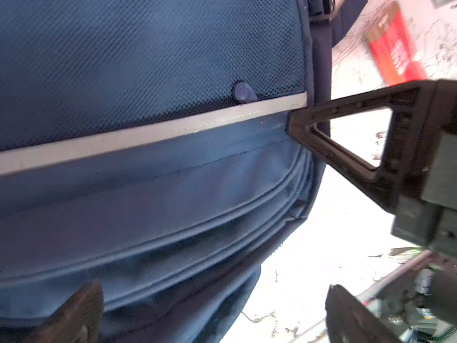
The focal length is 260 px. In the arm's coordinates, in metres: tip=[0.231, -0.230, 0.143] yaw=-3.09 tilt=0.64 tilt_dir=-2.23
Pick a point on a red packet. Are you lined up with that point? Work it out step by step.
Red packet: at (388, 38)
Going straight down, the gripper lands at: (165, 248)
Offset right in the image ≈ 0.317 m
Offset up in the image ≈ 0.186 m
Image right, in the arm's axes = (cos(yaw), sin(yaw)) = (cos(-3.09), sin(-3.09)) = (-0.999, -0.052)
Image up, in the arm's axes = (-sin(yaw), cos(yaw)) = (0.052, -0.999)
Move = offset right · image right + offset up · image up = 0.317 · (-0.999, -0.052) + 0.186 · (0.052, -0.999) = (-0.307, -0.202) m
Goal = tip + move = (0.231, -0.230) + (-0.307, -0.202) = (-0.076, -0.432) m
Length of the move = √((-0.307)² + (-0.202)²) = 0.367 m
Lined up (within 0.02 m)? 0.367 ≥ 0.02, so no
